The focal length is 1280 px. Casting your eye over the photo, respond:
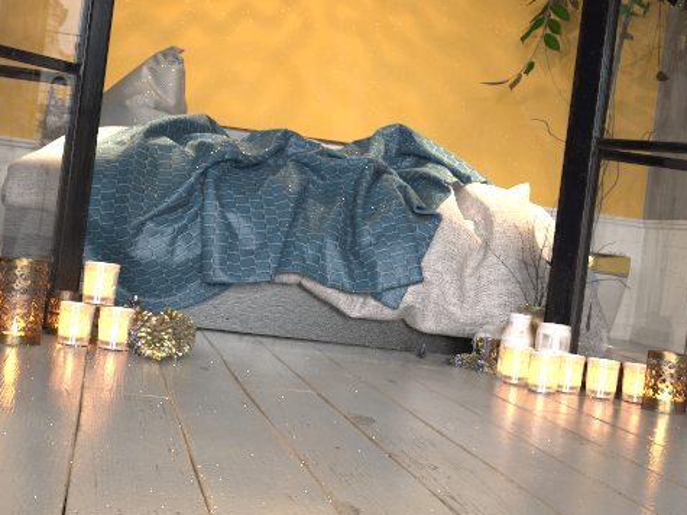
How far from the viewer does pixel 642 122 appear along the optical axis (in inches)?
133

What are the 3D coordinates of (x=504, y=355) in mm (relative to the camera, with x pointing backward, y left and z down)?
(-3320, -414, 251)

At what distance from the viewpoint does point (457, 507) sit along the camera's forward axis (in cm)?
163

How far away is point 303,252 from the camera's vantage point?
3.73m

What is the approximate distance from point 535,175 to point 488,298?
2.56 meters

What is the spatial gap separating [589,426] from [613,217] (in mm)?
908

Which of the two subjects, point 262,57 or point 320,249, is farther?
point 262,57

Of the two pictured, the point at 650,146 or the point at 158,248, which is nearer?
the point at 650,146

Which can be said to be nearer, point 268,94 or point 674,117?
point 674,117

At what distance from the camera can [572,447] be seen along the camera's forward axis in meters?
2.30

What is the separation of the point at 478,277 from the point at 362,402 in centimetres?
136

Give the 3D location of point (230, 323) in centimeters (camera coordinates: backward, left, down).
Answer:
(-384, 34, 20)

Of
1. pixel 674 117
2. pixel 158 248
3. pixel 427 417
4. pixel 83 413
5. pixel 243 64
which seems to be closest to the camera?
pixel 83 413

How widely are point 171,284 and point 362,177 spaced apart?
0.67 meters

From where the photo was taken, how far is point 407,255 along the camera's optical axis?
3.75 m

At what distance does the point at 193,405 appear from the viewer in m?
2.21

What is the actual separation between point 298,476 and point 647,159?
6.47 feet

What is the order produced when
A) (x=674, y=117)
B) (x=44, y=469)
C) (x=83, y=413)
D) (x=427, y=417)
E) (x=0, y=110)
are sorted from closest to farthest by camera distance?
(x=44, y=469), (x=83, y=413), (x=427, y=417), (x=0, y=110), (x=674, y=117)

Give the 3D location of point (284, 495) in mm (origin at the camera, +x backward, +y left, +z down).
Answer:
(-1543, 72, 286)

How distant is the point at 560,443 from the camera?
2336 mm

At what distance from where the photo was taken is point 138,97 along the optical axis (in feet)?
16.2

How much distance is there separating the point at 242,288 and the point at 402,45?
2.59 m

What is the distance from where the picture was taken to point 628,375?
3205 mm
